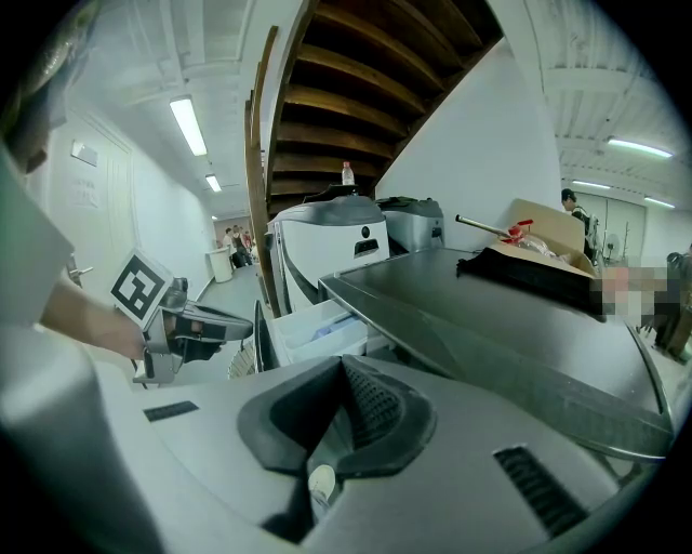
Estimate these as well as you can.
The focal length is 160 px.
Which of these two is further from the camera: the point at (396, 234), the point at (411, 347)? the point at (396, 234)
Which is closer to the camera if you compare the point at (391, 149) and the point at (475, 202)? the point at (475, 202)
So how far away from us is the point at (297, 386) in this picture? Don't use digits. three inches
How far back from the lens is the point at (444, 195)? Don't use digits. forty-nine inches
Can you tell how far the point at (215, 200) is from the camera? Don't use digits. one hundred forty-one inches
